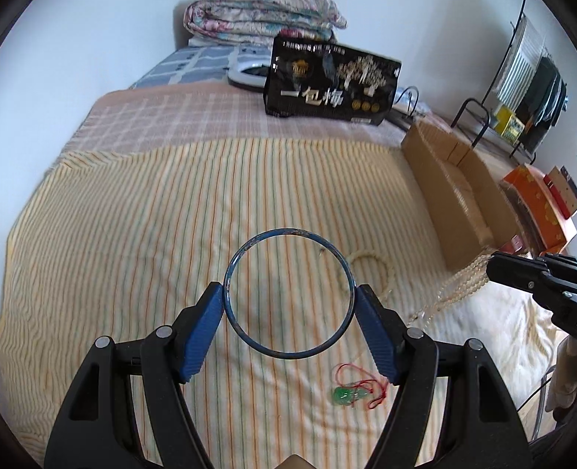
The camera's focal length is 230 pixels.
what is distance of the bed at (138,224) to the camera
1. 7.8 in
2. 12.2 in

1

what is distance of the surface at (190,147) to the camera
1. 10.5 in
2. 14.9 in
3. 7.4 in
4. 21.2 in

1

what is distance of the surface at (314,88) to the camera
1. 12.4 in
2. 27.1 in
3. 18.3 in

1

what is distance of the surface at (311,364) to the camera
1. 3.6 in
2. 11.3 in
3. 6.3 in
4. 20.3 in

3

what is distance of the surface at (399,62) to the camera
1. 5.2 in
2. 2.4 in
3. 11.1 in

3

what is distance of the surface at (145,309) to the camera
1. 1.0 in
2. 1.9 in
3. 3.4 in
4. 6.2 in

4

does the camera sit more than 5.8 in from the surface at (277,189)
1. Yes
2. No

1

Give the depth of the surface at (274,415) relative to the camera.
1. 5.3 in
2. 9.0 in

1

